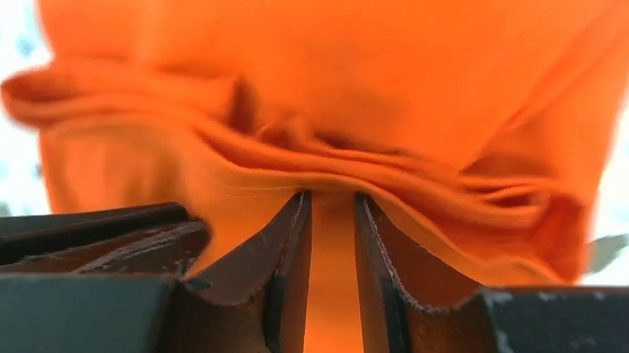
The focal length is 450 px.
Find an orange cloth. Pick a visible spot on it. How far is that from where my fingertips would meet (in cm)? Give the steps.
Where the fingertips would meet: pixel (331, 203), depth ≈ 14.9 cm
Orange cloth: pixel (418, 38), depth ≈ 13.6 cm
Ahead = object depth - fingertip depth = 13.6 - 14.9 = -1.3 cm
Right of the fingertips ≈ 2.7 cm
Down from the fingertips ≈ -5.2 cm
Distance = sqrt(ahead^2 + right^2 + down^2) = sqrt((-1.3)^2 + 2.7^2 + (-5.2)^2) = 6.0 cm
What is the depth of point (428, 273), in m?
0.080
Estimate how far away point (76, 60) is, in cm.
17.2
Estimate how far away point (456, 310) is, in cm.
3.7
